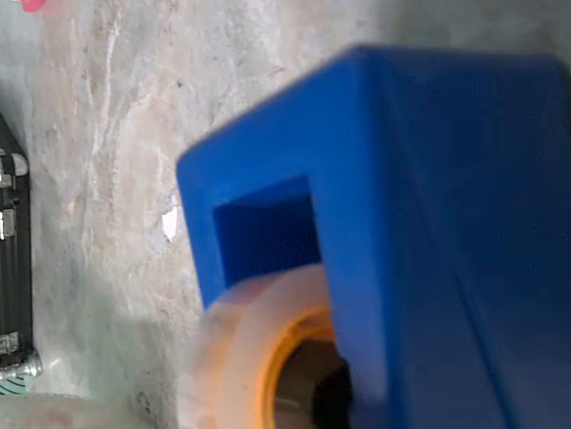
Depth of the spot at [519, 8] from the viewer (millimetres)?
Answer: Somewhere near 127 millimetres.
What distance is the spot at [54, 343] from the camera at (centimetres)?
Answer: Somewhere near 45 centimetres.
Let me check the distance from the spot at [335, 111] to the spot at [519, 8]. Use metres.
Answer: Straight line: 0.08 metres.
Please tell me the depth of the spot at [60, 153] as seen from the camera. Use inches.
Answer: That's 14 inches.
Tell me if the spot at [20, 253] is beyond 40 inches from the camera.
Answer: no
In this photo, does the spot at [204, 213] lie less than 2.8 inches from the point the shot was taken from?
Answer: no
